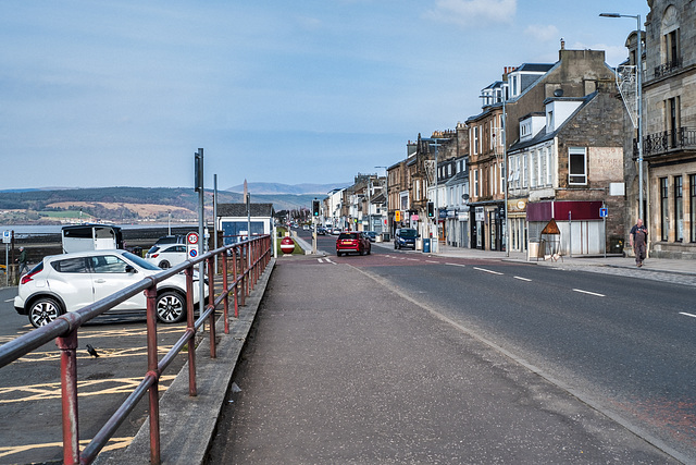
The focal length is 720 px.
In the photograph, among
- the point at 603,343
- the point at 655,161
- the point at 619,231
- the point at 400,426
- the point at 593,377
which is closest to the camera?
the point at 400,426

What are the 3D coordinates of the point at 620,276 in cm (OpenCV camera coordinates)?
(951, 152, 2503)

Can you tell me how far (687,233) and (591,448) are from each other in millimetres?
30906

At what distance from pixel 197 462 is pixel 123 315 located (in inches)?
172

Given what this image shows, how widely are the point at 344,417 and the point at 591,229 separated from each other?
43.5 m

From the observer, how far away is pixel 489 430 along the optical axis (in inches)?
219

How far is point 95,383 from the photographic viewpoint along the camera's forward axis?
258 inches

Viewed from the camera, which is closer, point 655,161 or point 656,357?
point 656,357

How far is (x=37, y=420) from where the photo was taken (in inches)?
236

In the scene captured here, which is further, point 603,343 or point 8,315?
point 8,315

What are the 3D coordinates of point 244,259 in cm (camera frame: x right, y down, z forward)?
(-194, 51, 1339)

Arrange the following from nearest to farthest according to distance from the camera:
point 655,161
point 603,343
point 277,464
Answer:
point 277,464
point 603,343
point 655,161

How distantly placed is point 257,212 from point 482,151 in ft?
65.0

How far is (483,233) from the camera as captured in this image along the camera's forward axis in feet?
200

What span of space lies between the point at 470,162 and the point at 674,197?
30.5 meters

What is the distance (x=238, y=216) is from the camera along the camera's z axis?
59.7 metres

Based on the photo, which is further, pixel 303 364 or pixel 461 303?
pixel 461 303

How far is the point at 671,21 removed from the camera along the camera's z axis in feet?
110

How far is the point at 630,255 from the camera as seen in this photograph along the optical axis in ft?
126

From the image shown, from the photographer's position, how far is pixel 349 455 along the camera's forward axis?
4.98m

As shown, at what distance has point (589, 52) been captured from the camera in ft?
177

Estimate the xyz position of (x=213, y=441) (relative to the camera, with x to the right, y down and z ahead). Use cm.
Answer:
(-98, 152, 522)

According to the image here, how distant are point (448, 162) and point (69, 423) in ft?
244
